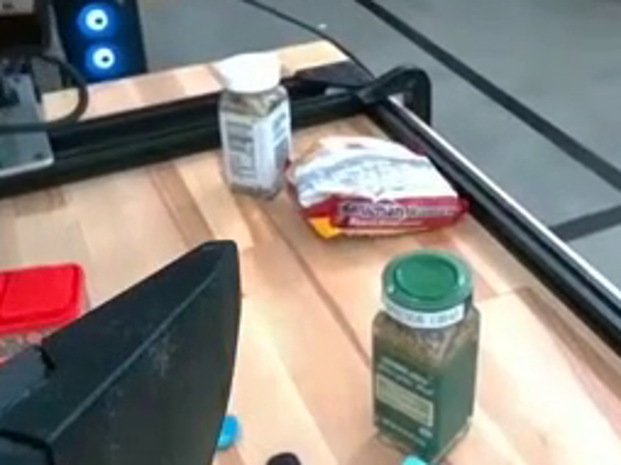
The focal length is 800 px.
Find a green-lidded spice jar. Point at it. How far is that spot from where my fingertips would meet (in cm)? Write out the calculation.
Where the fingertips would meet: at (467, 284), depth ≈ 10.9 cm
Green-lidded spice jar: at (429, 319), depth ≈ 37.3 cm
Forward = object depth - fingertip depth = 37.3 - 10.9 = 26.4 cm
Right of the fingertips ≈ 0.8 cm
Down from the fingertips ≈ 6.1 cm
Total distance = √(forward² + right² + down²) = √(26.4² + 0.8² + 6.1²) = 27.1 cm
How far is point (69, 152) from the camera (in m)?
0.677
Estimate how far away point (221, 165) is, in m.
0.683
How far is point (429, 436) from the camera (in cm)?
40.5
